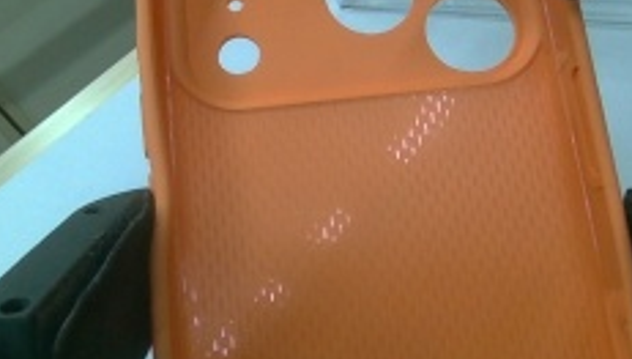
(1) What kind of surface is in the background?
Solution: A smooth, pale tabletop
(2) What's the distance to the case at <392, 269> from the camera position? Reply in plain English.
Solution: Approximately 9.0cm.
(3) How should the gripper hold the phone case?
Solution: Gently, by its side edges
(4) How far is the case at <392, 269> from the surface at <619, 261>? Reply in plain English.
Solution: approx 3.3cm
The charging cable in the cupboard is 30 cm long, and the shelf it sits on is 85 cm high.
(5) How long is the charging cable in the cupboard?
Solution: 30 cm
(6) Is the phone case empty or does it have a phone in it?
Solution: The phone case is empty, with its patterned inside showing.
